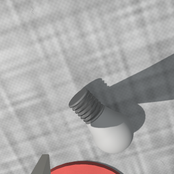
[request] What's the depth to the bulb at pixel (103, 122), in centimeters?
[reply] 16.1 cm.
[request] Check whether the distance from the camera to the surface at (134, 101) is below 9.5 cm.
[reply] No.
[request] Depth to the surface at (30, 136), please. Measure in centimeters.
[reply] 19.2 cm.
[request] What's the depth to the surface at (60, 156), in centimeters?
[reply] 19.9 cm.
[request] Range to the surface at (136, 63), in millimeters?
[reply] 172 mm.
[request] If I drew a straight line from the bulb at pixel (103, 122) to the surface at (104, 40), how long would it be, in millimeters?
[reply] 53 mm.
